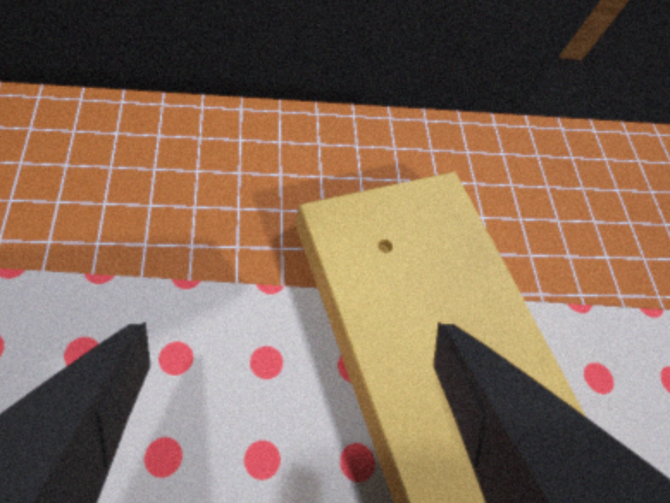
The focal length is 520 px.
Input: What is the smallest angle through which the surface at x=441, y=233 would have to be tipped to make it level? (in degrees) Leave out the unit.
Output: 0
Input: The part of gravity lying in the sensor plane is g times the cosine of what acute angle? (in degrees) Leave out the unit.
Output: 62
